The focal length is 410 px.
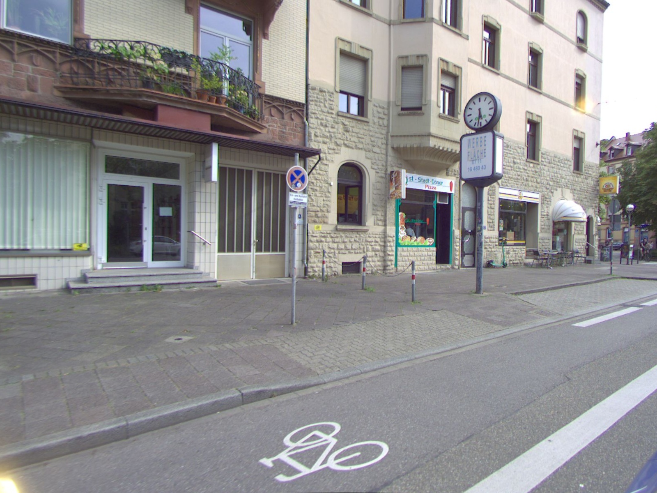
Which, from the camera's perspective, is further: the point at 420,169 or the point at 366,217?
the point at 420,169

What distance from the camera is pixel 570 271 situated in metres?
16.5

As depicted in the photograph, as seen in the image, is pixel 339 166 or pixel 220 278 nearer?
pixel 220 278

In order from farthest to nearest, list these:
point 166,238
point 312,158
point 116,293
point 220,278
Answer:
1. point 166,238
2. point 312,158
3. point 220,278
4. point 116,293

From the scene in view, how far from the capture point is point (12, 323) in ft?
19.8

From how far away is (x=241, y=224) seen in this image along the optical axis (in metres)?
11.5

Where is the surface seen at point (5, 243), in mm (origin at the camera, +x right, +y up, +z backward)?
(-6496, 56, -8551)

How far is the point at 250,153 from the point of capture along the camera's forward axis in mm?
11337

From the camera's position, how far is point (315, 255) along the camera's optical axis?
12.6 m

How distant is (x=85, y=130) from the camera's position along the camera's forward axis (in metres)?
9.16

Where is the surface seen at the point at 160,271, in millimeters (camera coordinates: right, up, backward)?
(-3845, -561, -9580)

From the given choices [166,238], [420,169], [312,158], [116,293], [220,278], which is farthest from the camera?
[420,169]

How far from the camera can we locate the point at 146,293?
8.79 meters

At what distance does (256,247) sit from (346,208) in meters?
6.75

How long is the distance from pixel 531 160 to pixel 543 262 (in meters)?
4.90

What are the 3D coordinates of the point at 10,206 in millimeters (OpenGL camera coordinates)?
(-6424, 792, -8560)

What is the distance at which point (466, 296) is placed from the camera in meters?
9.90

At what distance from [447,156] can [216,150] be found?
8.65 m

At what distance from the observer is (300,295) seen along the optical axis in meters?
9.13

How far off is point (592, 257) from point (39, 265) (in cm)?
2583

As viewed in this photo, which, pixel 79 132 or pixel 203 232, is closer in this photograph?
pixel 79 132

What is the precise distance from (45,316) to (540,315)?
29.8ft

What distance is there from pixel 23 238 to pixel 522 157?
1925cm
